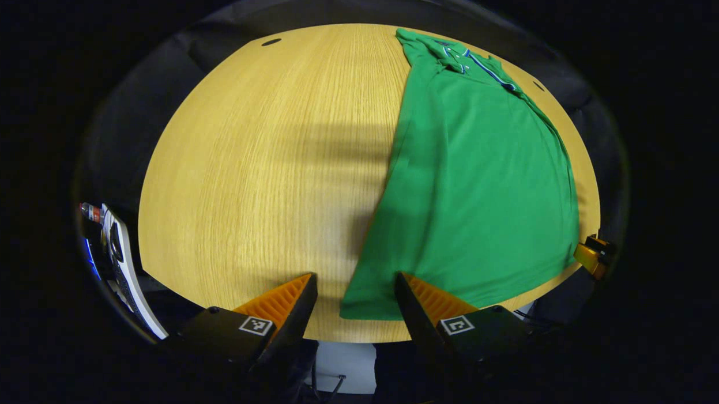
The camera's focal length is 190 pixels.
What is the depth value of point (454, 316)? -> 0.072 m
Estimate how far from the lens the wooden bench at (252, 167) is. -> 0.151 m
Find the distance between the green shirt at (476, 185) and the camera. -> 0.152 m
